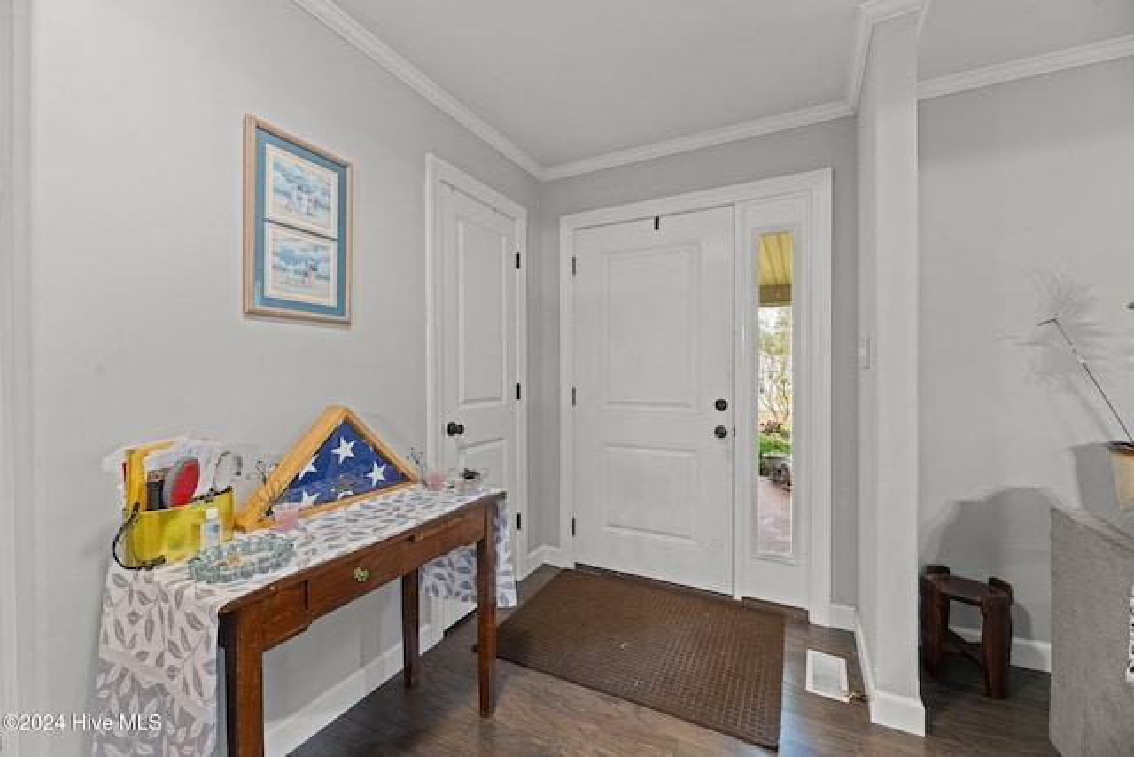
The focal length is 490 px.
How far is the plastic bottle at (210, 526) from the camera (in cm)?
125.1
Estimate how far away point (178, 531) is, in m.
1.176
